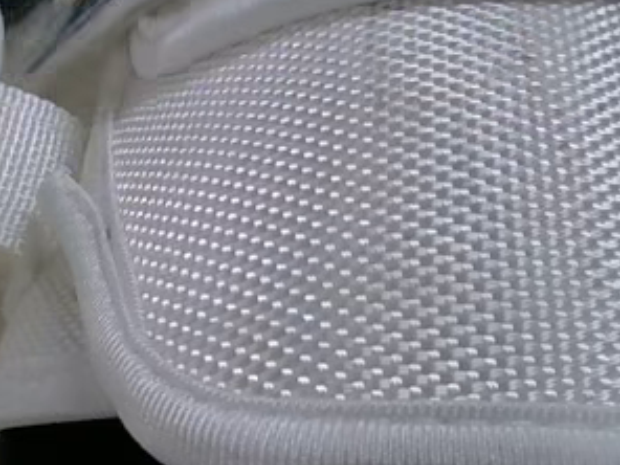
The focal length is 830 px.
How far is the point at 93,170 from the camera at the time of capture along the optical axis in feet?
0.33

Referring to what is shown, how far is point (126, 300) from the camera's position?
0.08 m

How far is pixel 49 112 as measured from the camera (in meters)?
0.10

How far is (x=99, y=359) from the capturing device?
3.03 inches

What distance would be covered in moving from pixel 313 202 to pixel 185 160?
0.02 m

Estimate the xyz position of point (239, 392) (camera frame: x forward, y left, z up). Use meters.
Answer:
(0.069, 0.006, -0.013)

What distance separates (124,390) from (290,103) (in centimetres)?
3.5

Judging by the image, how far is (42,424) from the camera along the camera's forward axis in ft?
0.29

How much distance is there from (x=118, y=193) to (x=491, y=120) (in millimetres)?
41

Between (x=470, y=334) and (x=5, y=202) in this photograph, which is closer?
(x=470, y=334)

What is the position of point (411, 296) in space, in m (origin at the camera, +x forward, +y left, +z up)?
(0.071, -0.009, -0.005)

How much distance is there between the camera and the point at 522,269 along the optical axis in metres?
0.07

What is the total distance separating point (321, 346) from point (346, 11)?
40mm

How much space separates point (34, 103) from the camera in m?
0.10

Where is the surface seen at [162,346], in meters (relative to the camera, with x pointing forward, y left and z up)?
(0.074, 0.013, -0.010)

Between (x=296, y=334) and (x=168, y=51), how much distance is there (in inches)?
1.83

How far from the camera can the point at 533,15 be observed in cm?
8.9

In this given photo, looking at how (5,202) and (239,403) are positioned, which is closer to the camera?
(239,403)

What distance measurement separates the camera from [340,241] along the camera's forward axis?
3.00 inches
